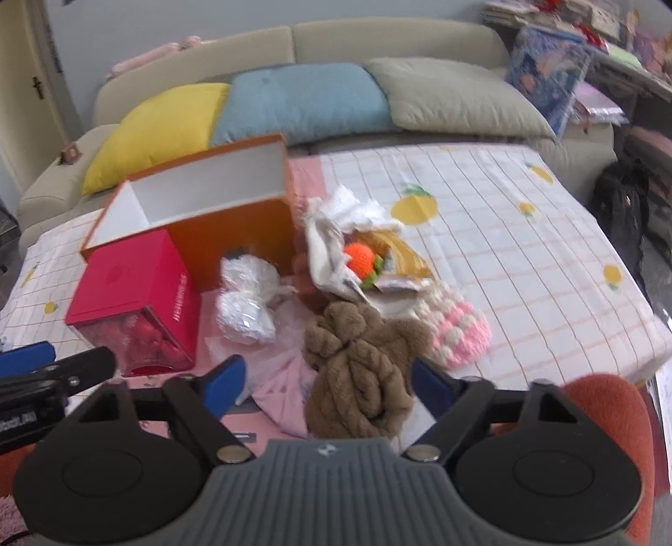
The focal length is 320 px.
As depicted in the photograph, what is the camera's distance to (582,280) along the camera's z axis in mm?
371

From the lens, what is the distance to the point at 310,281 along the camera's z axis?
12.69 inches

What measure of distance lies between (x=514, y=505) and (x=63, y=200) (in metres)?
1.13

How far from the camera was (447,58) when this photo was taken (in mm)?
1109

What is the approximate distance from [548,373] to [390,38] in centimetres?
134.0

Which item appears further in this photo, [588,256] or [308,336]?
[588,256]

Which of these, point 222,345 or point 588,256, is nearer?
point 222,345

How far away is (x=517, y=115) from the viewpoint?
634 millimetres

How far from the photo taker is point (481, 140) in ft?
2.30

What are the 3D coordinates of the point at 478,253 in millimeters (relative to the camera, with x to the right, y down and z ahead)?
(200, -29, 424)

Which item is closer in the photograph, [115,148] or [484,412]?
[484,412]

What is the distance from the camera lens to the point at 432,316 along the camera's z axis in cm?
31.7

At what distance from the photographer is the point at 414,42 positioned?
3.550 feet

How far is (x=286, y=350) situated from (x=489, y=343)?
0.22 meters

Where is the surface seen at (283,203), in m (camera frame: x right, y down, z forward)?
(-0.057, -0.077, 0.346)

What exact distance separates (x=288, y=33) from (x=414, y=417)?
1391 mm

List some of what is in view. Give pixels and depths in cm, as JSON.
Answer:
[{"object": "brown plush knot", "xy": [356, 373], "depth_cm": 26.0}, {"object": "orange crochet fruit", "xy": [359, 260], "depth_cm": 33.8}]

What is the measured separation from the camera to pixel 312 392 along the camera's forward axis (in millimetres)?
275
